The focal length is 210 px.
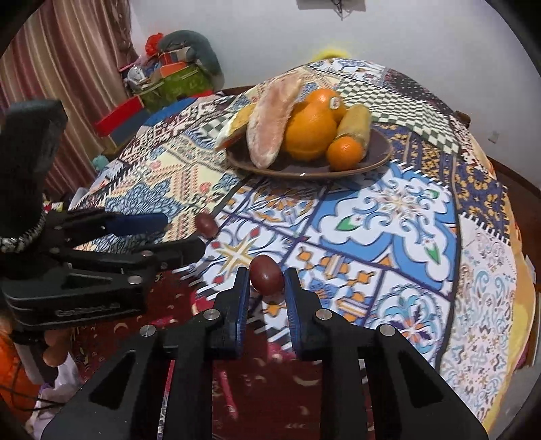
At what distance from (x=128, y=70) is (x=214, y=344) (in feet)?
7.08

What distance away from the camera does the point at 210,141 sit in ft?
0.95

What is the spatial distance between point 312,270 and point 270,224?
2.12 inches

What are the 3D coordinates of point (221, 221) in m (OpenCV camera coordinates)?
(-0.039, -0.003, 0.186)

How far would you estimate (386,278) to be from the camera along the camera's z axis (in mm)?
119

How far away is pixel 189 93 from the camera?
1295mm

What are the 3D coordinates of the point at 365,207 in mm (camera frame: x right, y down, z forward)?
(83, -14, 160)

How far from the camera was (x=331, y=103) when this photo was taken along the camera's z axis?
0.22 meters

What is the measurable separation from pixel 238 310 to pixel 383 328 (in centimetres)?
6.2

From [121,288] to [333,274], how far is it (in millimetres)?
124

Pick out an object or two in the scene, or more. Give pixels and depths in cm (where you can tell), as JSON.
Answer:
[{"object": "brown plate", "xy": [304, 169]}, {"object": "small mandarin", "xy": [345, 152], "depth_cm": 16.6}]

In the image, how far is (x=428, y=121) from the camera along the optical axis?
252 millimetres

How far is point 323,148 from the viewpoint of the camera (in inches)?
7.31

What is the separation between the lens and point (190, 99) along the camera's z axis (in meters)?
0.92

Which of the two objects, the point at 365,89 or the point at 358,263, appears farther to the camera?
the point at 365,89

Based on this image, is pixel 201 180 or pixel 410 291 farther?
pixel 201 180

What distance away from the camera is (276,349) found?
108 millimetres

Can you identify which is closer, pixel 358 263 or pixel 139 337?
pixel 139 337
